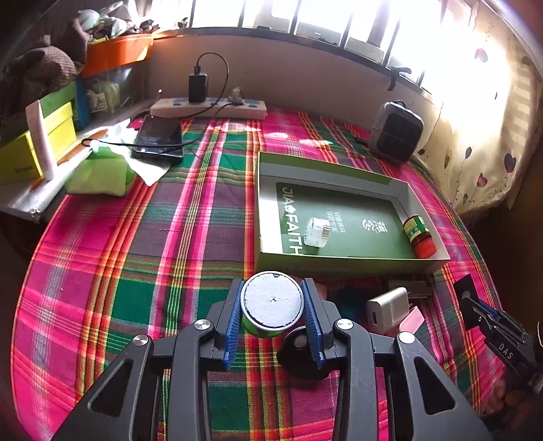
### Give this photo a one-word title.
Tabletop

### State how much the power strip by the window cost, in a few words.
Can't tell from the photo.

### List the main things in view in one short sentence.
A plaid-covered table holds a green tray, a small jar, a power strip, a black device and a white round object in a black gripper, with a patterned curtain by the window.

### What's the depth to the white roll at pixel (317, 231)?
It's 18.9 cm away.

